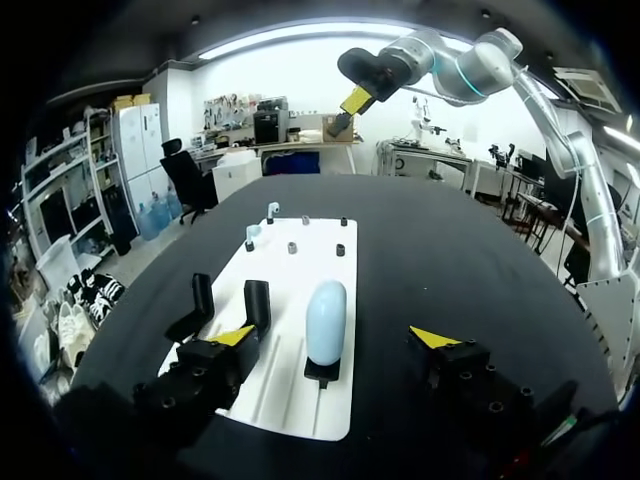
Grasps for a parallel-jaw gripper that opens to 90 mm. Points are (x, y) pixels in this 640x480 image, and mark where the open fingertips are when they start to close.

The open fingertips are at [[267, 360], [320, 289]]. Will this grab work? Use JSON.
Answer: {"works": false, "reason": "slips"}

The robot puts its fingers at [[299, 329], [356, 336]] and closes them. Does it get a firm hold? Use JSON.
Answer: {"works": true}

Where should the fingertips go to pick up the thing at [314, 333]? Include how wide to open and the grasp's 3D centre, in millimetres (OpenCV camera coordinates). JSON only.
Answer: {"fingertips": [[293, 336], [361, 339]], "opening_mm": 46, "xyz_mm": [-5, 58, 133]}

